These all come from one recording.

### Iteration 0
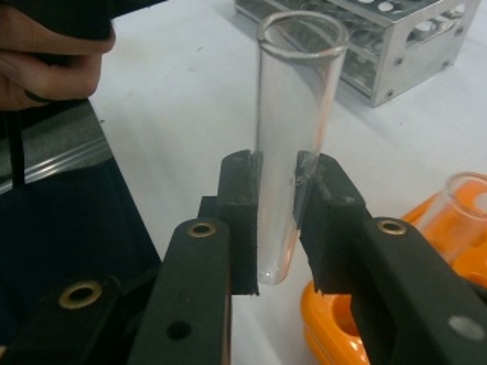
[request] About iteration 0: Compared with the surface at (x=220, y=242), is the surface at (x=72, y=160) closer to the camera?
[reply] No.
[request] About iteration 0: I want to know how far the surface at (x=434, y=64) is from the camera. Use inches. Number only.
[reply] 11

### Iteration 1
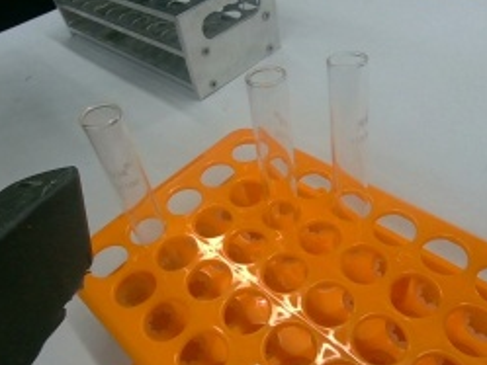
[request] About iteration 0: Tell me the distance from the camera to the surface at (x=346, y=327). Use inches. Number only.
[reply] 5
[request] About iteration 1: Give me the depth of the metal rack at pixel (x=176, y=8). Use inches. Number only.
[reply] 13
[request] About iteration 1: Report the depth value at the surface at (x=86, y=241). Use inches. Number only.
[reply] 3
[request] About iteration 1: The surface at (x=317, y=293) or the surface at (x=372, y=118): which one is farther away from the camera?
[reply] surface at (x=372, y=118)
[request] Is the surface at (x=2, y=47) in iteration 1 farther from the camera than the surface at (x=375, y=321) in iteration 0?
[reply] Yes.
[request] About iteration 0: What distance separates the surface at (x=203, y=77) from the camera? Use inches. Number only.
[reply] 13
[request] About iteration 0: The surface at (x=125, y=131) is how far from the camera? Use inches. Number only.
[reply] 12
